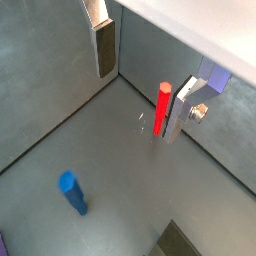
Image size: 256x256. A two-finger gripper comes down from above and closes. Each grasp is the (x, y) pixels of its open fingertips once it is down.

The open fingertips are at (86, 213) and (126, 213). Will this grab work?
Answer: No

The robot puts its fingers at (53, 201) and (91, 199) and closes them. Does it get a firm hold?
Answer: Yes

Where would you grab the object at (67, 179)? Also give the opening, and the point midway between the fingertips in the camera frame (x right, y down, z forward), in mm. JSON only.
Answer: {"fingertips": [[59, 206], [85, 179]], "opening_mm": 43, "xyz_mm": [-74, 68, 222]}

